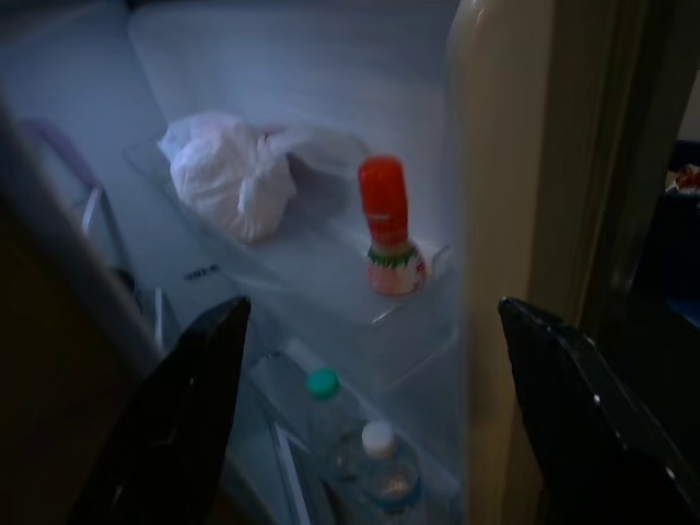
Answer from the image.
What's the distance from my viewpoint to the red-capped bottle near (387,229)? Roughly 24.2 cm
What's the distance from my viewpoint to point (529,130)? Roughly 15.7 cm
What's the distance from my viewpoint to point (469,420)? Roughly 27.1 cm
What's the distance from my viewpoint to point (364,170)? Roughly 23.2 cm
